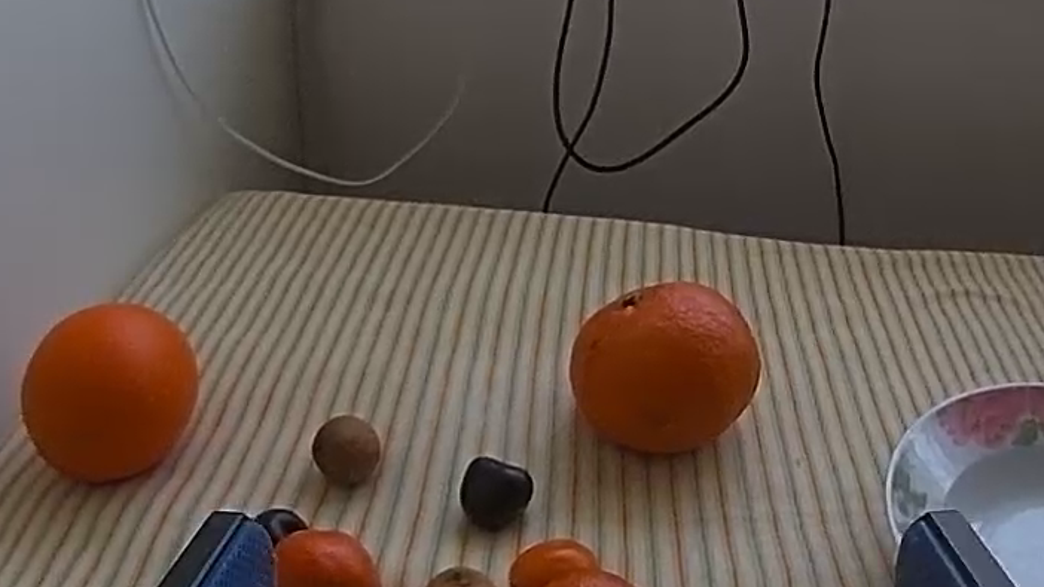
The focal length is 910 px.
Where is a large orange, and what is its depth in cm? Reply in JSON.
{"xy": [665, 364], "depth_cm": 32.7}
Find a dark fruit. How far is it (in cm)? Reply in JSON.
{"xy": [500, 492], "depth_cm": 30.5}
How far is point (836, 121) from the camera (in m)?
0.61
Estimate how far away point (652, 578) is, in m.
0.29
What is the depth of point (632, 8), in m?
0.58
